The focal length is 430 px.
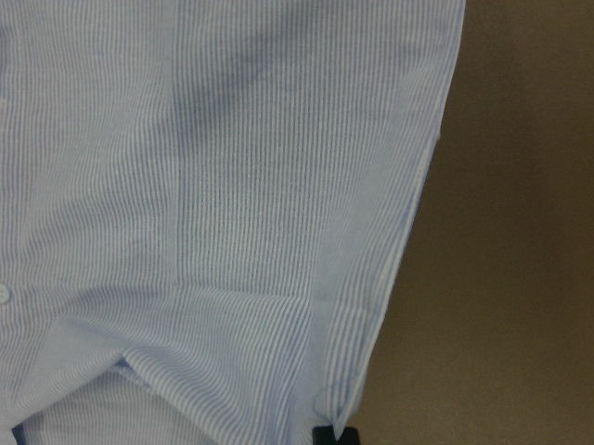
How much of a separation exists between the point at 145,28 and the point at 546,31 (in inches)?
7.91

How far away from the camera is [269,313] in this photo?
214 mm

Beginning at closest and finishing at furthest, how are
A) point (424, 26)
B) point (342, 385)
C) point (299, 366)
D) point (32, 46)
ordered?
point (342, 385), point (299, 366), point (424, 26), point (32, 46)

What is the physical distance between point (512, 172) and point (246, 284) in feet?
0.48

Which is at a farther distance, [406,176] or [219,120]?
[219,120]

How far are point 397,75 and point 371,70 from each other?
14 millimetres

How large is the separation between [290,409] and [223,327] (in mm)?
59

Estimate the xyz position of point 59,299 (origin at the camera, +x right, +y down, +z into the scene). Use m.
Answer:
(-0.132, 0.044, 0.237)

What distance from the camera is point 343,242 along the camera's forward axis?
0.20 meters

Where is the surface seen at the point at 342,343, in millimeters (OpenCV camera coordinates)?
(16, 45, 156)

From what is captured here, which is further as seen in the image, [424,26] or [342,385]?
[424,26]

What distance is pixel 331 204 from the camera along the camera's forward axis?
0.729ft

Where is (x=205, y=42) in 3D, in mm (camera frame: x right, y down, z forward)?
(-46, -89, 213)

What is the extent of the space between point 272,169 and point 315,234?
0.135ft

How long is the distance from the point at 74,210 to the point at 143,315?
6.7 cm

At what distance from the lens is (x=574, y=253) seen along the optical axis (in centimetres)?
21.6

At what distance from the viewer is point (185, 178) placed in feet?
0.74

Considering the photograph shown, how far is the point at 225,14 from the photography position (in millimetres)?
211

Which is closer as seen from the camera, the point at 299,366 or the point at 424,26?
the point at 299,366

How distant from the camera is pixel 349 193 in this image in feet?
0.71

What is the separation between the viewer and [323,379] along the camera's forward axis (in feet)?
0.51

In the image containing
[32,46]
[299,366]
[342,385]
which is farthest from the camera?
[32,46]

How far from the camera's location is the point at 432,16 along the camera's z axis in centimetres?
20.2
